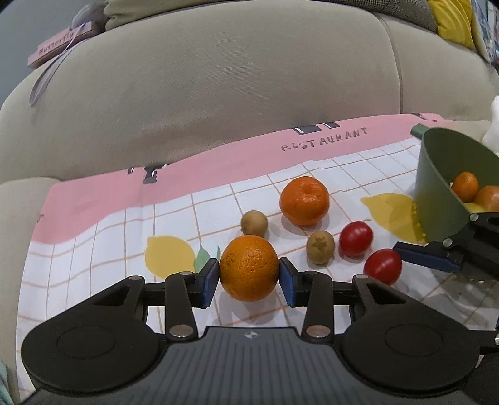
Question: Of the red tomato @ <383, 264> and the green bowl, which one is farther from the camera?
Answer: the green bowl

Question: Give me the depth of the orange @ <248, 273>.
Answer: about 12.9 centimeters

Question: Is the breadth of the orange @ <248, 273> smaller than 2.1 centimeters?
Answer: no

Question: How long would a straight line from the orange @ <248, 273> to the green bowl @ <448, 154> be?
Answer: about 29.3 centimeters

